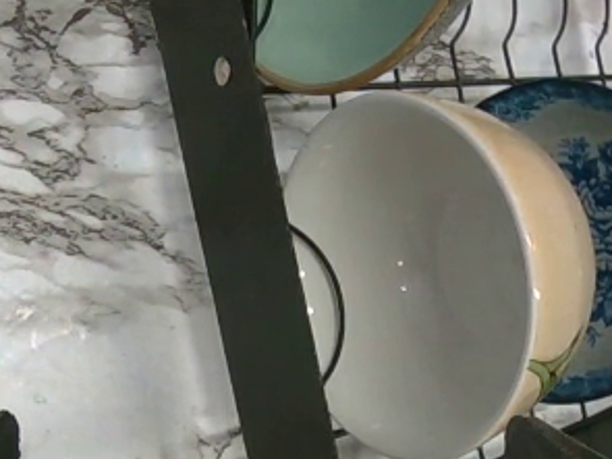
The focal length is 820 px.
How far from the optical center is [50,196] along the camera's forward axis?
0.273 metres

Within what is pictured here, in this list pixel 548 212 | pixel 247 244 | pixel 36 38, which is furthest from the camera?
pixel 36 38

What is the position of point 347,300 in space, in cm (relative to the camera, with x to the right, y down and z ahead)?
(1.5, 2.7, 30.2)

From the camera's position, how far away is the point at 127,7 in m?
0.305

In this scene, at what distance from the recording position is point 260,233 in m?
0.244

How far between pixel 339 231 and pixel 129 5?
112 mm

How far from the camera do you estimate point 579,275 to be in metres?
0.232

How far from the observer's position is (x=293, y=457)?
0.794 feet

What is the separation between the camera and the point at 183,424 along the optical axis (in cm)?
28.2

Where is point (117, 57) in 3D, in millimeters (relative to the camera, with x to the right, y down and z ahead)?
(-67, -61, 298)

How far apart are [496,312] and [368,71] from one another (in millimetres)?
86

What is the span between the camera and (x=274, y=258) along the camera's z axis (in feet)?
0.788

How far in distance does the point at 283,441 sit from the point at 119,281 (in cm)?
8.2

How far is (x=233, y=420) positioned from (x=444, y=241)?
10.0 cm

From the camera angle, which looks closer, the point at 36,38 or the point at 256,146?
the point at 256,146

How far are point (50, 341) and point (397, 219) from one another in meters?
0.124

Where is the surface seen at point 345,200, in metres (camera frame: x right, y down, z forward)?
(0.014, -0.009, 0.288)

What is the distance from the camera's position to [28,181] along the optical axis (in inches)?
10.62

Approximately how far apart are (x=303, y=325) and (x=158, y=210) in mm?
88

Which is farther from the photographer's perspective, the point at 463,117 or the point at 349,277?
the point at 349,277

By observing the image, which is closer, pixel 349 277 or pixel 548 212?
pixel 548 212

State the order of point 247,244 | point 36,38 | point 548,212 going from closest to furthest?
1. point 548,212
2. point 247,244
3. point 36,38

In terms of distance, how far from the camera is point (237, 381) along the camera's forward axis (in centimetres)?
26.4
